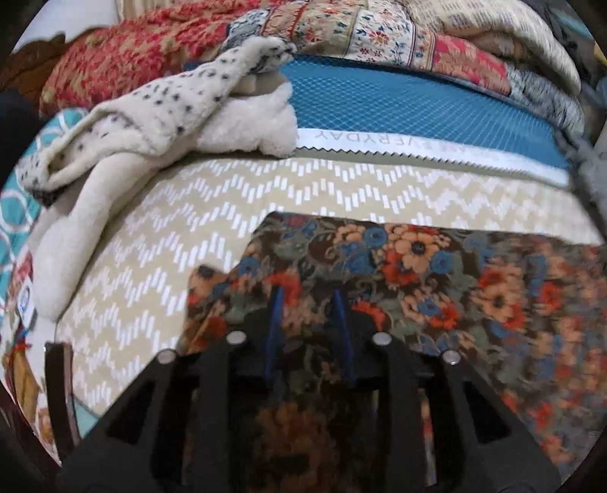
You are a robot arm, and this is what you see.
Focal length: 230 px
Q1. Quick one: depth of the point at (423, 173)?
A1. Approx. 20.2 centimeters.

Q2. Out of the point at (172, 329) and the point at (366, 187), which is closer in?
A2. The point at (172, 329).

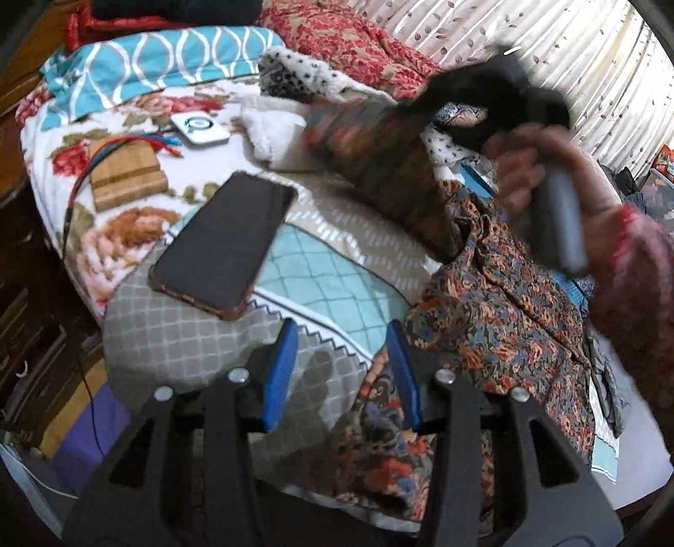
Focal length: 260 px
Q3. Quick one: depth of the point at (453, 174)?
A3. Approx. 46.3 centimeters.

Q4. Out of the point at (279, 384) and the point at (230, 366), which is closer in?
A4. The point at (279, 384).

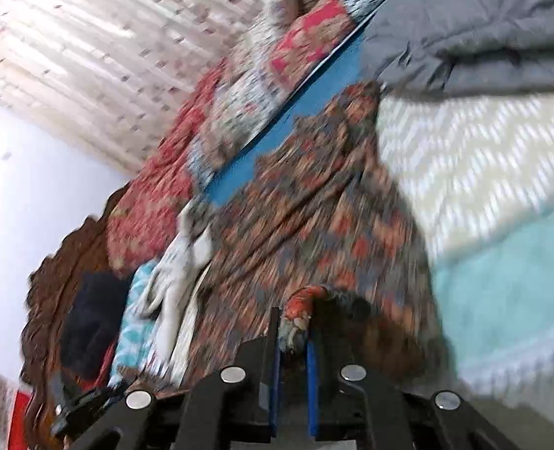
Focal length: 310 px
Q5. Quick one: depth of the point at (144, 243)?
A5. Approx. 119.2 centimeters.

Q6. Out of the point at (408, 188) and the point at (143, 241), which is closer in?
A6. The point at (408, 188).

